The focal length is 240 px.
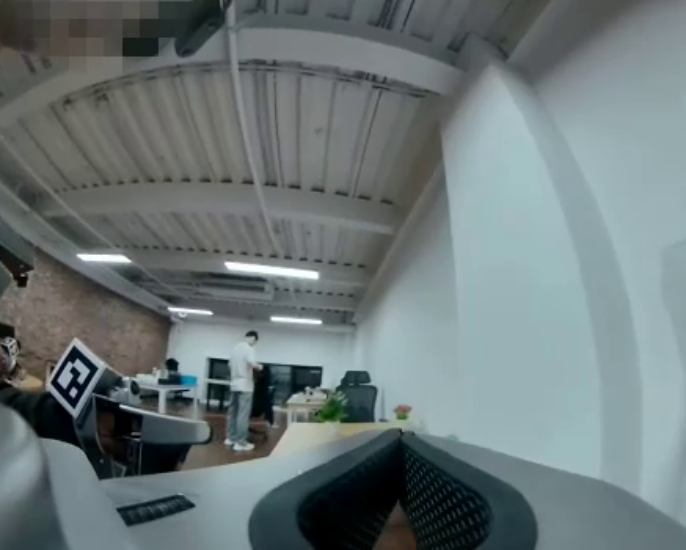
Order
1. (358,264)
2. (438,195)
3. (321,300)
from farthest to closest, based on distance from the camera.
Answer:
1. (321,300)
2. (358,264)
3. (438,195)

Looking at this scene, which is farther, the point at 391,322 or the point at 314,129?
the point at 391,322

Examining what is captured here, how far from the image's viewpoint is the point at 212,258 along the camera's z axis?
532.6 cm

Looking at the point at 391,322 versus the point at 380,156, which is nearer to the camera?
the point at 380,156

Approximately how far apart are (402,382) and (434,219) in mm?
2110

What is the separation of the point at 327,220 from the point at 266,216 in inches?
31.66

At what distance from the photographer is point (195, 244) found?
200.60 inches

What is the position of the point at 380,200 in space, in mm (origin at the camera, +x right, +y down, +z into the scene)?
(520, -1102, 3436)

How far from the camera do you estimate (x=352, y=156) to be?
9.245 ft

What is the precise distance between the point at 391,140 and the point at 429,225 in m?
1.061

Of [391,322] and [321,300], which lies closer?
[391,322]

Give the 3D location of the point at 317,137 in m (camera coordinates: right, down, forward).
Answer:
(-0.332, -1.563, 2.635)

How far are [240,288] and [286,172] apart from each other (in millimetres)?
4194

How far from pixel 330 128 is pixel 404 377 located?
3.124 meters

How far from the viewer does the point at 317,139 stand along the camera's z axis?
2.660 meters

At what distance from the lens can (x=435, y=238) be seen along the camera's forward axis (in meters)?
2.419

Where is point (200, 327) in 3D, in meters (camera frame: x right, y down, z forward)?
(-4.995, 1.650, 7.840)

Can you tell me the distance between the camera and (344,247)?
480.8cm

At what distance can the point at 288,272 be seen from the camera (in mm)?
4118

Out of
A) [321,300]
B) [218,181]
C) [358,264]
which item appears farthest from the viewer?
[321,300]

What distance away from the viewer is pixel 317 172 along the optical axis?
122.66 inches

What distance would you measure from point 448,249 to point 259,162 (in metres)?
2.563

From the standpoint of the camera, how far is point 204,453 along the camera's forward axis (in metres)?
3.357
